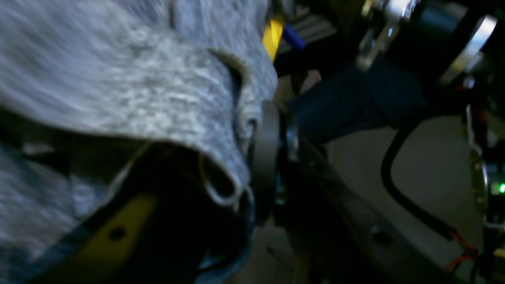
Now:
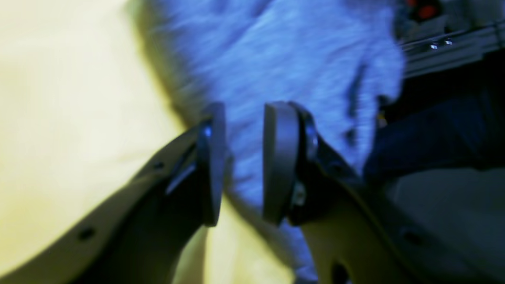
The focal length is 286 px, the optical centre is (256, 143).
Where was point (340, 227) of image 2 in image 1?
on the gripper
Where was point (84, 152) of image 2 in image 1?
out of view
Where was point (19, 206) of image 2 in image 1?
out of view
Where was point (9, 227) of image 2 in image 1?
out of view
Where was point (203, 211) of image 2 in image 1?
on the gripper
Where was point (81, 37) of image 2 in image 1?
out of view
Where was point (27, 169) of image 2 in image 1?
out of view
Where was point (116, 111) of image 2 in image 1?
out of view
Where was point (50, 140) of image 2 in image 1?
out of view
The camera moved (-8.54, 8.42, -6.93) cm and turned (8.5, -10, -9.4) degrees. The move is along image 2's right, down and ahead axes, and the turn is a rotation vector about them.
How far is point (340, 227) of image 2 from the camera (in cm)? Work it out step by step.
In image 1: it moves with the camera, so can't triangulate
Estimated depth ~ 7.6 cm
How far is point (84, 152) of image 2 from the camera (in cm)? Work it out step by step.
In image 1: out of view, so can't triangulate
Estimated depth ~ 11.6 cm
